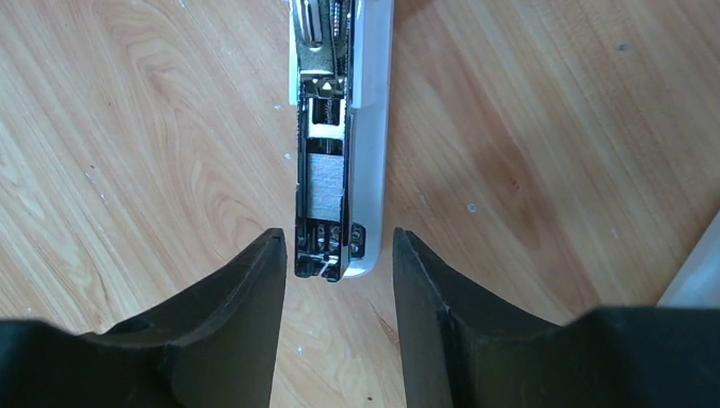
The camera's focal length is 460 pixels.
Which is closer to where the photo was taken from, the point at (661,225) or the point at (243,345)?
the point at (243,345)
What's the depth of the point at (184,74) in this frame?
16.5cm
Is the point at (120,119) out past 30cm from the camera? Answer yes or no.
no
Could you estimate how far the point at (299,407) is from the camera?
20.0cm
i need the depth for the point at (703,61)
13.1cm
how far away is the point at (312,5) from the camera in this shot
10.9cm
